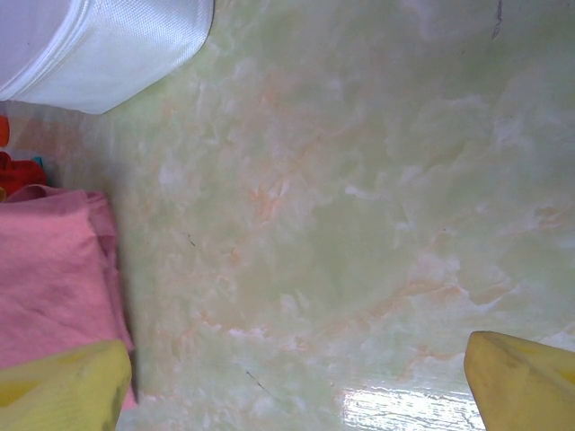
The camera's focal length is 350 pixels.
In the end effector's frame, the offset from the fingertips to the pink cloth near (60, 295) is 8.2 inches left, 4.8 inches down and 7.2 inches forward.
